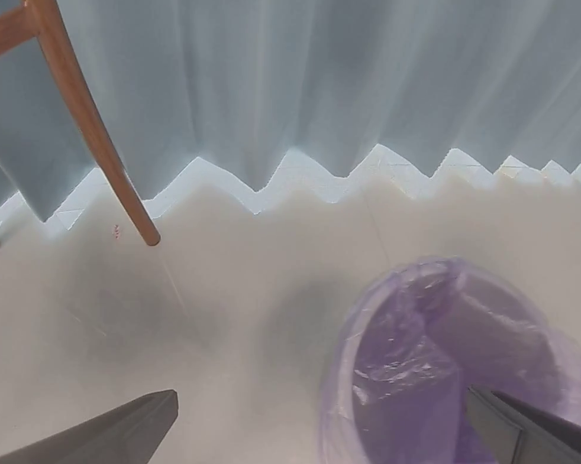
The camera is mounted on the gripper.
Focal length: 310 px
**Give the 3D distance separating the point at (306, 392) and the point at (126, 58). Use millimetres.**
510

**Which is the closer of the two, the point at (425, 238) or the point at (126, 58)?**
point at (126, 58)

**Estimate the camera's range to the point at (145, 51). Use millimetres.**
359

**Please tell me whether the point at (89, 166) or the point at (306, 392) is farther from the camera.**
point at (89, 166)

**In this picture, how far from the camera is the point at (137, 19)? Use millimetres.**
315

